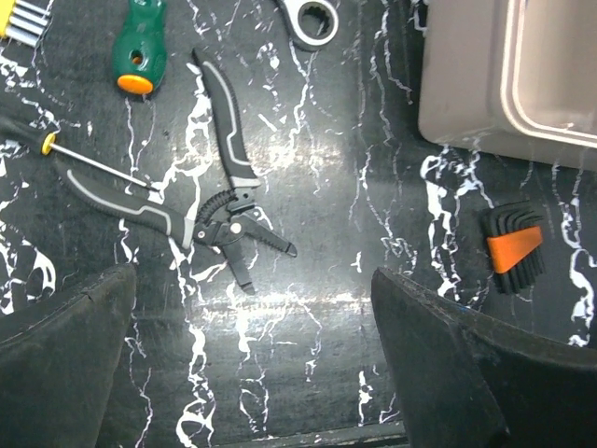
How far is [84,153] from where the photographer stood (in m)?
0.259

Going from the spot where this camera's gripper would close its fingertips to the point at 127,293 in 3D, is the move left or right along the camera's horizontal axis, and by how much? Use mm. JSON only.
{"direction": "left", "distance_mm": 44}

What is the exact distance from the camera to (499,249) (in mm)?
348

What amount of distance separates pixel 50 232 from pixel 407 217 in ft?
0.866

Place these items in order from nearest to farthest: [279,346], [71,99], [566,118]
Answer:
[71,99]
[279,346]
[566,118]

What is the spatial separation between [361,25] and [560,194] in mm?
230

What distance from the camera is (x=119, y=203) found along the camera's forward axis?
0.848ft

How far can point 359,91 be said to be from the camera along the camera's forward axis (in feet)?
1.045

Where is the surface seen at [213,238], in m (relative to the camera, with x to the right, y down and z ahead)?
(-0.060, 0.010, 0.280)

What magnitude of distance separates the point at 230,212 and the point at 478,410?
22.7 centimetres

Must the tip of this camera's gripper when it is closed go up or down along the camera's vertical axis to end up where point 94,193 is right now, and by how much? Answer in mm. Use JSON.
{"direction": "up", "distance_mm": 39}

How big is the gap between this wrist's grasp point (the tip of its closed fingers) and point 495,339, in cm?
8.6

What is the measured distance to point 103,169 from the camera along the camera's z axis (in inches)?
10.30

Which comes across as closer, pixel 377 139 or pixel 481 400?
pixel 481 400

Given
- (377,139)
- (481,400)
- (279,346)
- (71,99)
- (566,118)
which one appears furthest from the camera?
(566,118)

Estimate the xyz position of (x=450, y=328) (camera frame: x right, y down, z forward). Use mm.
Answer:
(34, 23, 93)

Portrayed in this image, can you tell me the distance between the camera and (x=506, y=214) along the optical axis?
352 millimetres

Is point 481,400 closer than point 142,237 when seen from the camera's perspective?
Yes

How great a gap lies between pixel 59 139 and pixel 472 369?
0.894 feet

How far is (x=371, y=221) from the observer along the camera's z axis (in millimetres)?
324

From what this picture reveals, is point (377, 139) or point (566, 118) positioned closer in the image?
point (377, 139)

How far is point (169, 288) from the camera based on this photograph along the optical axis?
10.95 inches

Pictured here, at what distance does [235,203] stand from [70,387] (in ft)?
0.651

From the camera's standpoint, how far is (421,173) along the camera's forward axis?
33.6cm

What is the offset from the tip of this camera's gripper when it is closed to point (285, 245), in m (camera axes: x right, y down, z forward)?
(0.008, -0.003, 0.147)

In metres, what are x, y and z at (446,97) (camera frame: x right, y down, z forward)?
(0.100, -0.086, 0.285)
